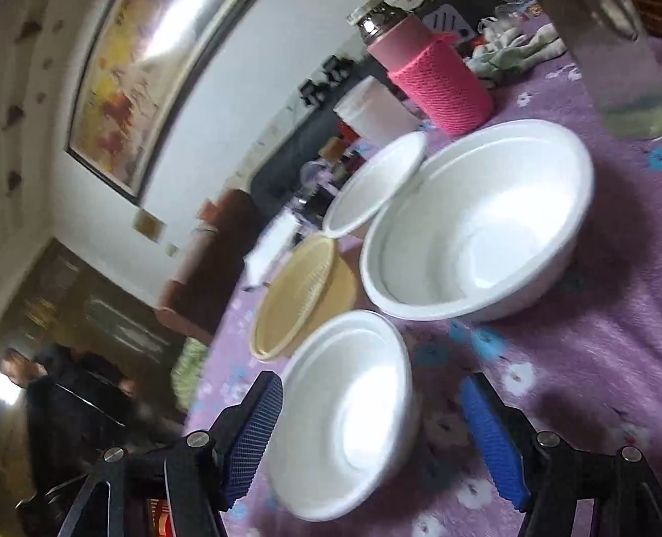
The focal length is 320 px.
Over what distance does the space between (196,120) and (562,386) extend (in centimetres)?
214.1

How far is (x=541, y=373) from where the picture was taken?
118mm

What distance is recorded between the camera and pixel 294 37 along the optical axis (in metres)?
1.327

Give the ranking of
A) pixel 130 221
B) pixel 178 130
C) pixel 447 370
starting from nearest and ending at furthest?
pixel 447 370 → pixel 178 130 → pixel 130 221

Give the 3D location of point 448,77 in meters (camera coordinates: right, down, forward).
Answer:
(0.109, -0.195, 0.258)

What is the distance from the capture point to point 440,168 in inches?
8.25

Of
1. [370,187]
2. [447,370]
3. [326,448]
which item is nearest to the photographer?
[447,370]

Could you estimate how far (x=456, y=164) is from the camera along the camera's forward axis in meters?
0.202

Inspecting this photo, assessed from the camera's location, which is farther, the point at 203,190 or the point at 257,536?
the point at 203,190

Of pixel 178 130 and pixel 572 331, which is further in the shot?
pixel 178 130

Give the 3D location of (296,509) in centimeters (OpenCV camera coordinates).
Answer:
(-2.4, 13.5, 14.1)

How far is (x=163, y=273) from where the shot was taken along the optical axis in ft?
9.456

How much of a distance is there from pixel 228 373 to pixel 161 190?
218.4 cm

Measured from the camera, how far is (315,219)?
472mm

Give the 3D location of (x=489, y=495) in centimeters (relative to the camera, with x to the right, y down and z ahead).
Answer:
(6.8, 10.1, 10.0)

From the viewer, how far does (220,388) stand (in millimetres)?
473

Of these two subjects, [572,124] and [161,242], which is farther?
[161,242]

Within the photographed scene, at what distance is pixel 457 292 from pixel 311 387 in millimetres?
121

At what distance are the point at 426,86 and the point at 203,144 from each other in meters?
1.947

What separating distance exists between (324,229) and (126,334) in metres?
3.464

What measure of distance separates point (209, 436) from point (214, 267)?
5.507 feet

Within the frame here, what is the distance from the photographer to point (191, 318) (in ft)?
4.746

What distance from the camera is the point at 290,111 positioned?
1636 millimetres
